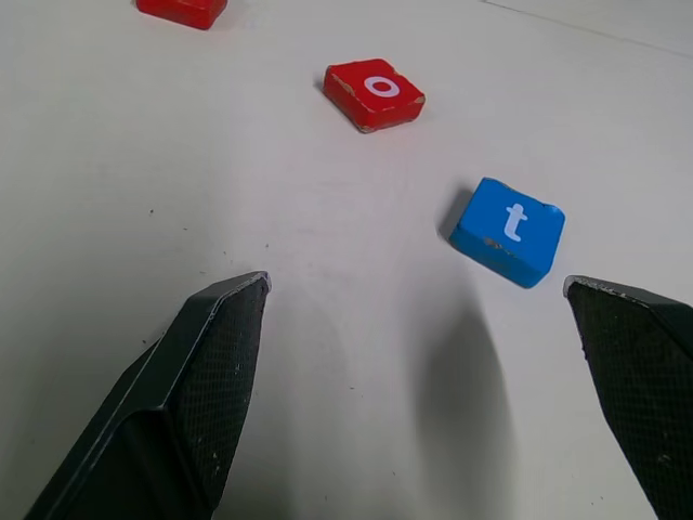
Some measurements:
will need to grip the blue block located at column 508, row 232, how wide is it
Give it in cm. ~3.1cm
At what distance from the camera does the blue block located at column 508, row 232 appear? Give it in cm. ~13.7cm
